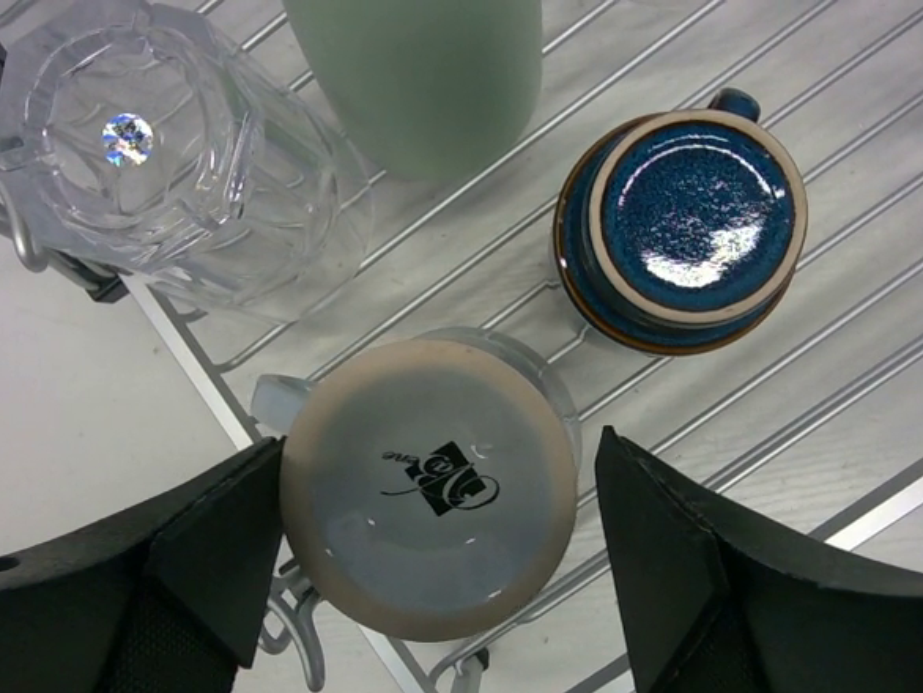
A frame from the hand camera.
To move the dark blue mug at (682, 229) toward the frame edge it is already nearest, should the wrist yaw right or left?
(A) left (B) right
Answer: A
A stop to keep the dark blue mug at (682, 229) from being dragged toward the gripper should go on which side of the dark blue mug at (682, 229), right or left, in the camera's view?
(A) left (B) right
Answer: A
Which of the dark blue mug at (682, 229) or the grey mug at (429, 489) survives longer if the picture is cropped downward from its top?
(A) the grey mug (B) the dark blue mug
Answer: A
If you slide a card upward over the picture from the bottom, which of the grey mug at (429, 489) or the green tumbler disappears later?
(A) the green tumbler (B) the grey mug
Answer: A
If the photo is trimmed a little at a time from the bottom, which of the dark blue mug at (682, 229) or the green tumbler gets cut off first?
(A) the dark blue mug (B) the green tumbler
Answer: A
